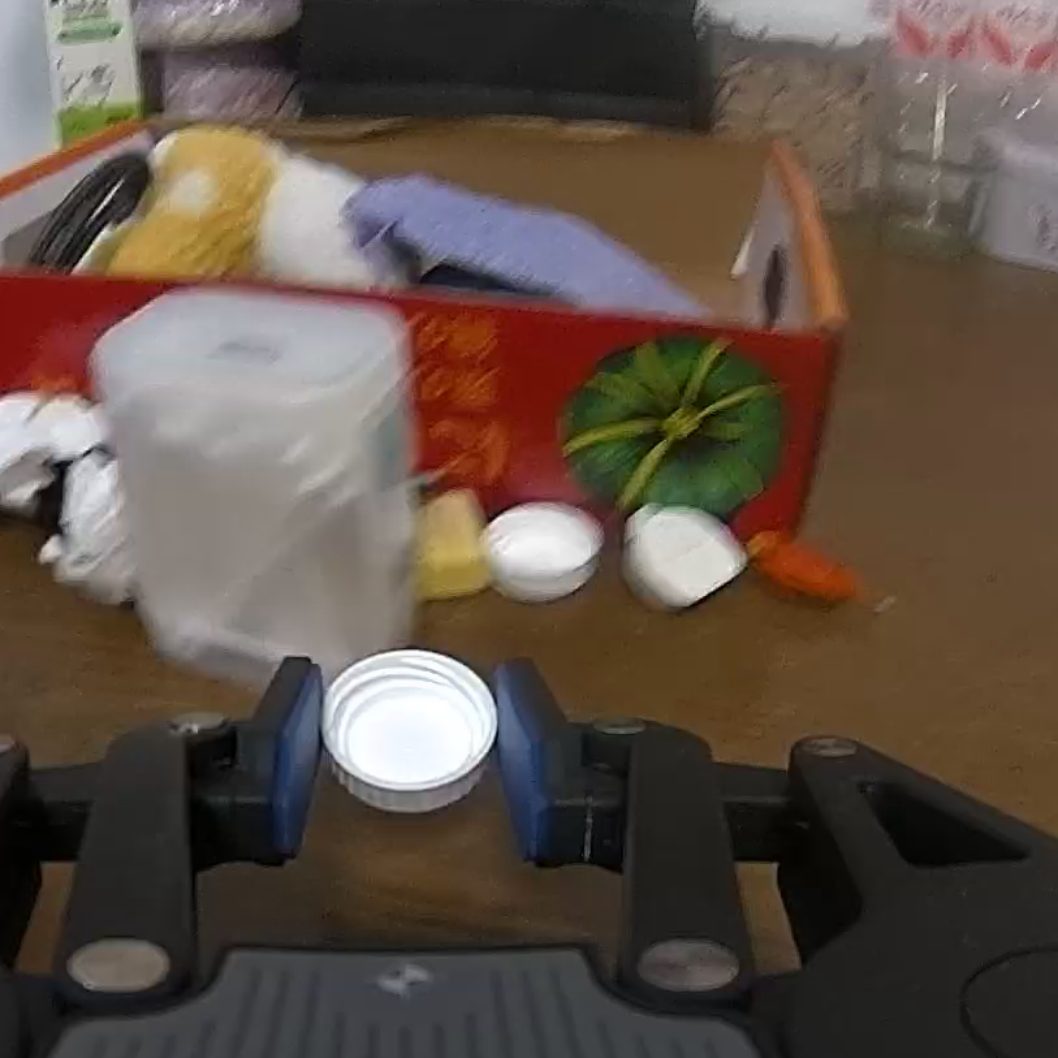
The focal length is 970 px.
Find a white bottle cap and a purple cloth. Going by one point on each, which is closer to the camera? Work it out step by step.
White bottle cap: pixel (409, 720), depth ~ 13.4 cm
Purple cloth: pixel (539, 250), depth ~ 34.0 cm
Compare the depths: 13.4 < 34.0
Closer: white bottle cap
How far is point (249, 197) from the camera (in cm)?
36.2
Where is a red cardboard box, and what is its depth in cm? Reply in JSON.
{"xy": [612, 414], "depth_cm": 24.9}
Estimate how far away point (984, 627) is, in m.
0.228
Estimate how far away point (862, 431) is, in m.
0.321
